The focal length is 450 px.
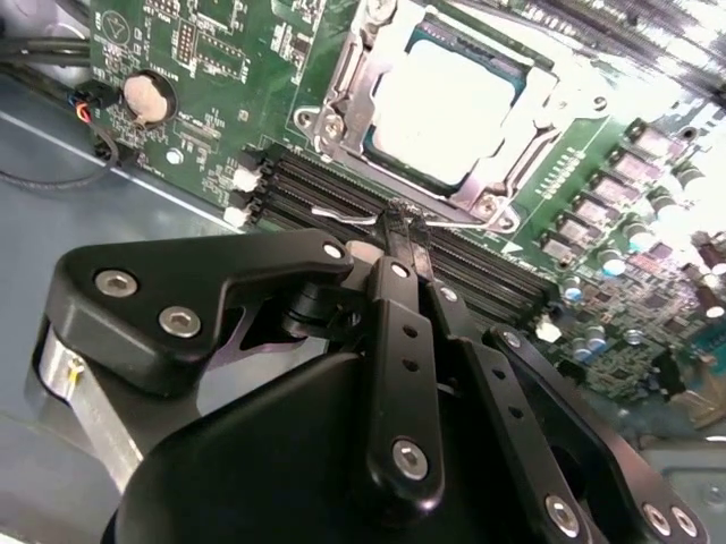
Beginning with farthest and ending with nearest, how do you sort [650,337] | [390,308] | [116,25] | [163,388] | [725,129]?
[650,337]
[116,25]
[725,129]
[390,308]
[163,388]

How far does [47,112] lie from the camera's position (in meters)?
0.222

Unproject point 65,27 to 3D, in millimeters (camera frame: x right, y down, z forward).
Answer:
(-135, -110, 202)

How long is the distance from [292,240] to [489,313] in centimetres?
13.8

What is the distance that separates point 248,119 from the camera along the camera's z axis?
190 millimetres

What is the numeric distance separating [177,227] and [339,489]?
0.568ft

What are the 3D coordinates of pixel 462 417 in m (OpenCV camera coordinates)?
(0.019, 0.028, 0.086)

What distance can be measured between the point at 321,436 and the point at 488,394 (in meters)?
0.034

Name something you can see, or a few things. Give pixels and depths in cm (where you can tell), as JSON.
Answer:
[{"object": "thin wire locking lever", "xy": [356, 219]}, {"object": "green board", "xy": [228, 47], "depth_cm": 17.4}, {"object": "cpu cover", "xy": [349, 85], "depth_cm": 16.6}]

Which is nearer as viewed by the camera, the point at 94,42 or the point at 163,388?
the point at 163,388

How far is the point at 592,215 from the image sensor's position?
17.1cm

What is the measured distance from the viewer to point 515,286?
0.671 feet

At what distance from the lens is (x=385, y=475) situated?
5.8 centimetres

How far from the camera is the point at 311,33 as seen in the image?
16.3cm

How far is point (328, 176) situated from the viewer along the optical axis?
0.640 ft

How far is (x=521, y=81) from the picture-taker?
0.151m

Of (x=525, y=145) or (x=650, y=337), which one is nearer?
(x=525, y=145)

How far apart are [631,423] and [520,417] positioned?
0.625 feet
